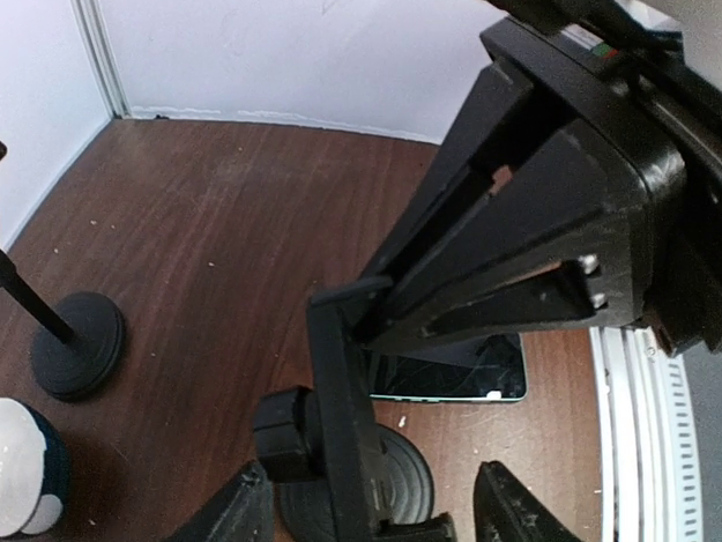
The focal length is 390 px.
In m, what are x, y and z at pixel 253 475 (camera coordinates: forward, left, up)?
(0.080, 0.025, -0.047)

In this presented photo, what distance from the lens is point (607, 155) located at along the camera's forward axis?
5.5 centimetres

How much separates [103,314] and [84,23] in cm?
48.7

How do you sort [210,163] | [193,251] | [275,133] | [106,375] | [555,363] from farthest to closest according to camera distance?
1. [275,133]
2. [210,163]
3. [193,251]
4. [555,363]
5. [106,375]

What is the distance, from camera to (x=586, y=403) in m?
0.298

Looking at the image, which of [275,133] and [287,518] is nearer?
[287,518]

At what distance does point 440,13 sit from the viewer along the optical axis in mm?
411

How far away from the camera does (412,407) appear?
29.6cm

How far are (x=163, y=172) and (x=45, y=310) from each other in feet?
0.831

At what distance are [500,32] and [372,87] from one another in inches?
18.82

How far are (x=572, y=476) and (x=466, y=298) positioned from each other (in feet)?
0.929

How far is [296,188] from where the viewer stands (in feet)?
1.427

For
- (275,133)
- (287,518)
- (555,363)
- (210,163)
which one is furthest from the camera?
(275,133)

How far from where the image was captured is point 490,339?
328mm

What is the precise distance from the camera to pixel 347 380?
8.8 cm

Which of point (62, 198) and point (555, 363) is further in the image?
point (62, 198)

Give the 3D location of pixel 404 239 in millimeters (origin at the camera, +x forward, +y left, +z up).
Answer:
(99, -11, 8)

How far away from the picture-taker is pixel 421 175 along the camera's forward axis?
461mm

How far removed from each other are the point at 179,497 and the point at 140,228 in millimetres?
291

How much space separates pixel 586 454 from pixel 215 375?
32.5 cm

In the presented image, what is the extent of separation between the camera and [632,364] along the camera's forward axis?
319mm

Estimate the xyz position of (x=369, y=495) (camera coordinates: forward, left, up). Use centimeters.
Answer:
(7.4, -0.2, -4.8)

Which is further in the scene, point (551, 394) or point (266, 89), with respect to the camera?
point (266, 89)
